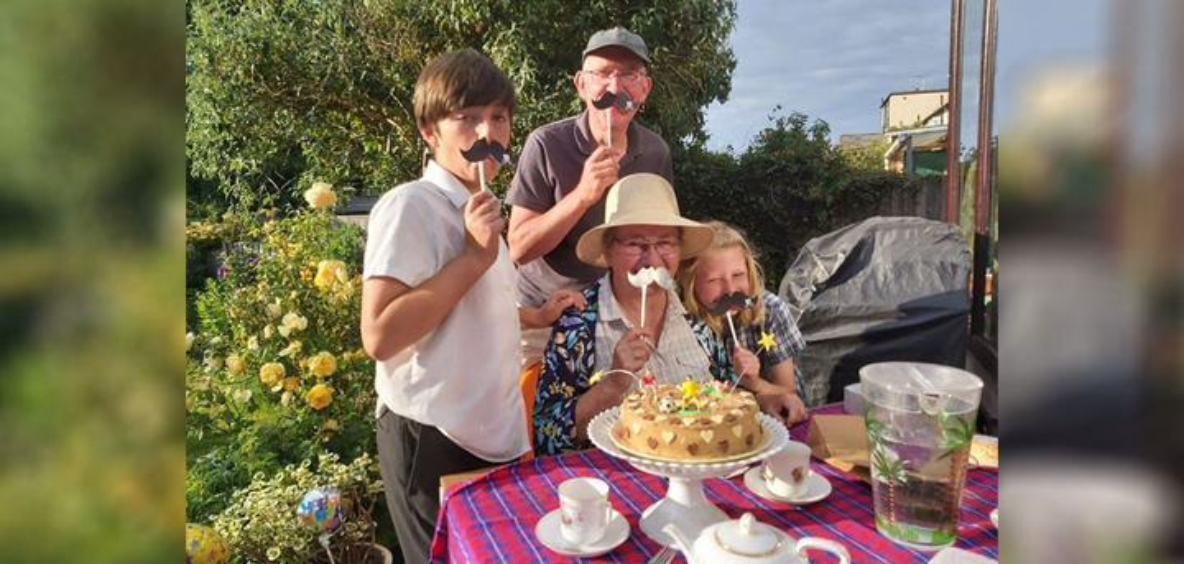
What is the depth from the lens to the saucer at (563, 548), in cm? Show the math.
Edges: (534, 532), (630, 534)
Actual size parallel to the image plane ≈ 17.2 cm
Size in the image = sqrt((630 - 534)^2 + (534 - 532)^2) = 96 px
Focal length ≈ 690 px
Distance from the camera = focal length * actual size / size in the image = 690 * 17.2 / 96 = 123.6 cm
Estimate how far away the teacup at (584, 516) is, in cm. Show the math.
Edges: (584, 477), (584, 546)
Actual size parallel to the image plane ≈ 12.3 cm
Size in the image = 546 - 477 = 69 px
Distance from the camera = focal length * actual size / size in the image = 690 * 12.3 / 69 = 123.0 cm
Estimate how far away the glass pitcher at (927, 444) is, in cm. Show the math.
Edges: (920, 362), (920, 549)
Actual size parallel to the image plane ≈ 31.8 cm
Size in the image = 549 - 362 = 187 px
Distance from the camera = focal length * actual size / size in the image = 690 * 31.8 / 187 = 117.3 cm
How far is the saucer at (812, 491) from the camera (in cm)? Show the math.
Edges: (743, 482), (832, 489)
Actual size parallel to the image plane ≈ 18.5 cm
Size in the image = sqrt((832 - 743)^2 + (489 - 482)^2) = 89 px
Distance from the camera = focal length * actual size / size in the image = 690 * 18.5 / 89 = 143.4 cm
